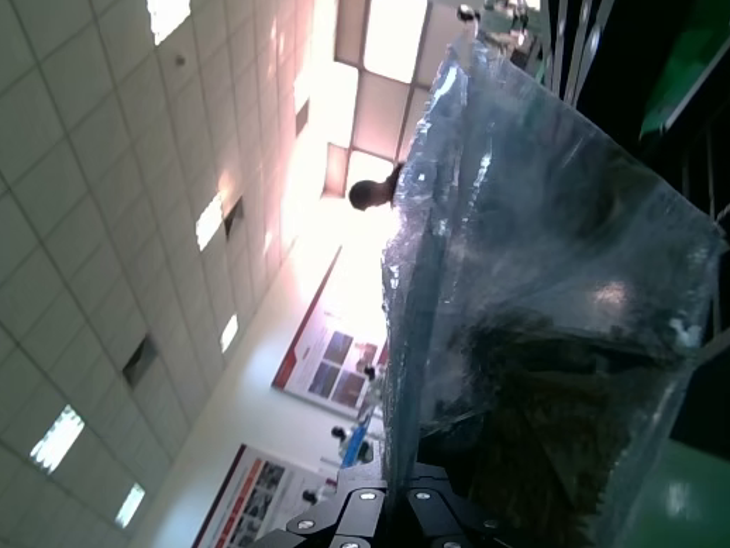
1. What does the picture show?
A tilted indoor view of a clear plastic bag with something dark in it, held up by a black gripper, with a tiled ceiling, wall posters and bright windows behind.
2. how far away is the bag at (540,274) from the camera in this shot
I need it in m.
0.19 m.
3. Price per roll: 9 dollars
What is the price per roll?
9 dollars
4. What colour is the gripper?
Black
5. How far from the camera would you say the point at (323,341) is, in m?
Approximately 6.99 m.
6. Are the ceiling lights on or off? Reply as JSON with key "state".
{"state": "on"}
